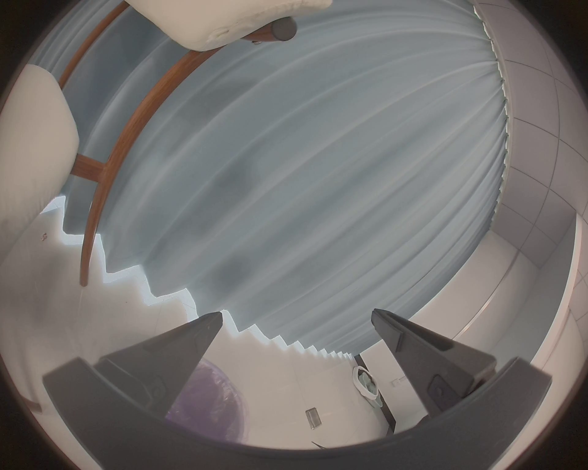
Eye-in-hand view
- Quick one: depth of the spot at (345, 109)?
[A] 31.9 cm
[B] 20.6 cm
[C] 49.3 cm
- [A] 31.9 cm
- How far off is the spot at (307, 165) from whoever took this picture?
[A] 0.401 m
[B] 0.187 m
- [A] 0.401 m
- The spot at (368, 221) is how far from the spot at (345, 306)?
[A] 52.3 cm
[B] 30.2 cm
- [A] 52.3 cm
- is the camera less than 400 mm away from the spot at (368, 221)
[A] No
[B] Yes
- [A] No
